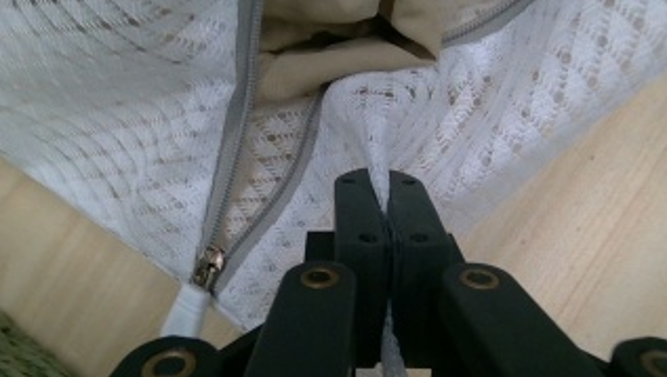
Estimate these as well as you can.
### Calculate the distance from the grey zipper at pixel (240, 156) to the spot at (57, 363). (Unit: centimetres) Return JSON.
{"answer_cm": 9}

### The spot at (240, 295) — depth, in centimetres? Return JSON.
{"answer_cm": 14}

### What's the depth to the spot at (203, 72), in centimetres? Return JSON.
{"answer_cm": 13}

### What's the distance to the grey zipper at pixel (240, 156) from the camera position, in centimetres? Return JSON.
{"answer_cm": 14}

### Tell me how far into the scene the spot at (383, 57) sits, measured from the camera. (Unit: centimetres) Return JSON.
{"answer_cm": 14}

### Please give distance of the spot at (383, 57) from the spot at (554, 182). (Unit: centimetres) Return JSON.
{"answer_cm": 7}

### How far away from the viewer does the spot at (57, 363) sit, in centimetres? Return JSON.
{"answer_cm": 14}

